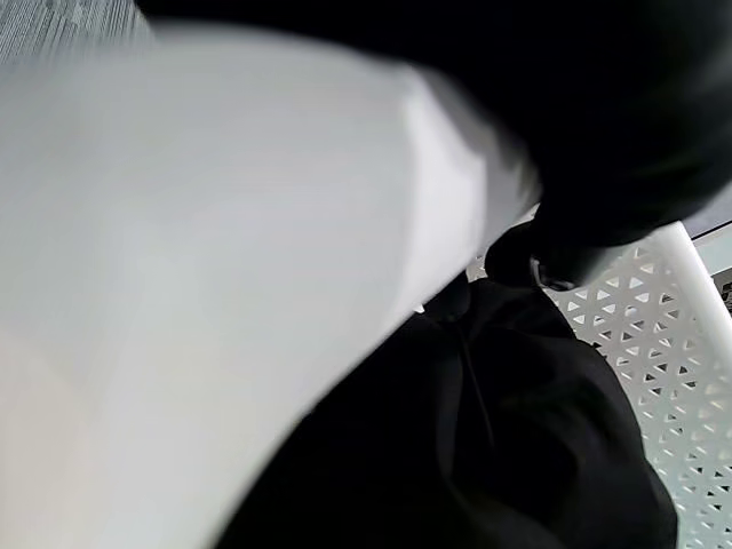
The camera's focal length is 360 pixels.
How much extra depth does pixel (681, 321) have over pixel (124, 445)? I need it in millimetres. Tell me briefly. Something like 128 millimetres.
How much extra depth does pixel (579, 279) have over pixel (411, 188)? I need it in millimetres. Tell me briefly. Something like 24 millimetres.
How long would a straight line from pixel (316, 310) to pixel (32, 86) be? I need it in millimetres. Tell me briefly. Estimated: 51 millimetres.
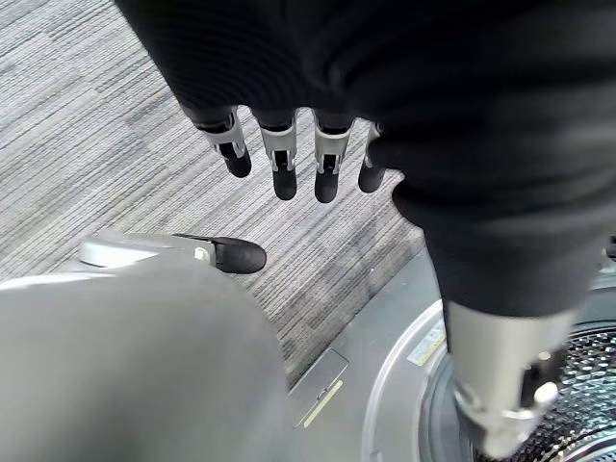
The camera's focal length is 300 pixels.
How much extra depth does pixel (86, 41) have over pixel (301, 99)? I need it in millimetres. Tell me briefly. Something like 410 millimetres.
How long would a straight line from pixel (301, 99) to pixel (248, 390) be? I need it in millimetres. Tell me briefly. Estimated: 160 millimetres.
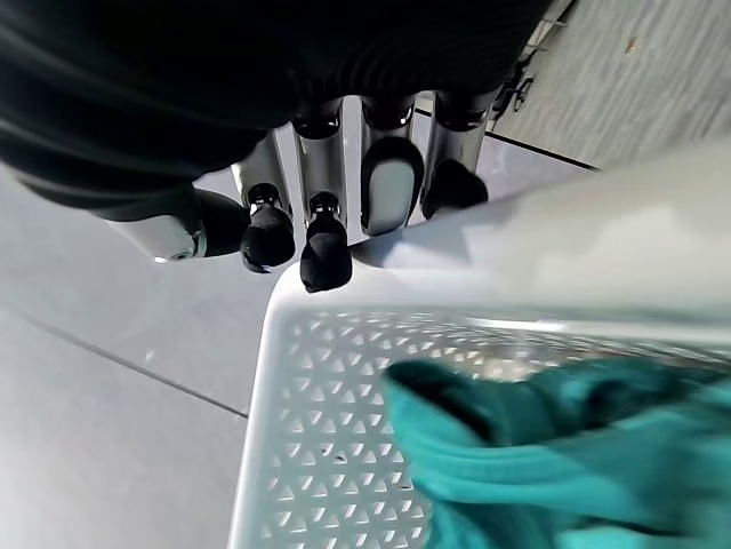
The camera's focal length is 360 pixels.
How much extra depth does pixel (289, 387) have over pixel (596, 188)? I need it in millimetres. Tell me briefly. Something like 102 millimetres.
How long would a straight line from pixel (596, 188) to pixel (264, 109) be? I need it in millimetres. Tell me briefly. Estimated: 72 millimetres.
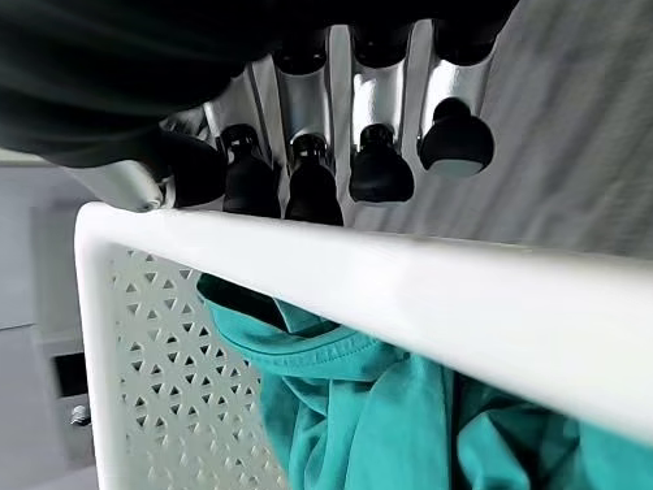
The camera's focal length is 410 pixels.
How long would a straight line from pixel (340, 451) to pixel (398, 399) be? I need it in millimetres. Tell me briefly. Estimated: 43 millimetres.
